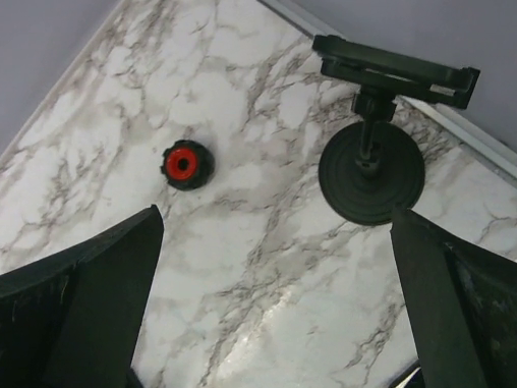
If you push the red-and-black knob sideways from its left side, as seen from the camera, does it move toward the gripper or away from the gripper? toward the gripper
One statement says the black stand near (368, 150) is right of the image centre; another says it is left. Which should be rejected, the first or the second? the second
